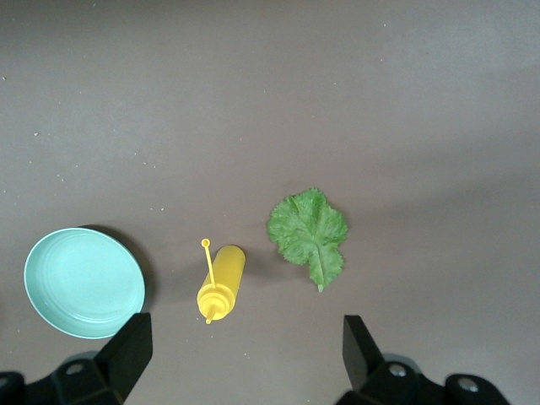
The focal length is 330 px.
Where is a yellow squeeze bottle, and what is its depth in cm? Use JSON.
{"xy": [216, 297], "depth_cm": 39.2}
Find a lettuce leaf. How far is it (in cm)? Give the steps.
Location: (308, 229)
Edges: (282, 202), (342, 268)
Size in the image = √((342 - 282)² + (268 - 202)²) = 89 px
Physical size ≈ 14.7 cm
Distance = focal length · physical size / size in the image = 330 · 14.7 / 89 = 54.5 cm
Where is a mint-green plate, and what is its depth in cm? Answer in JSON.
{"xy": [83, 278], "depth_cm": 55.0}
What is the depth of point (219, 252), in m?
0.518
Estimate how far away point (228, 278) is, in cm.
43.0
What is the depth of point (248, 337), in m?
0.575
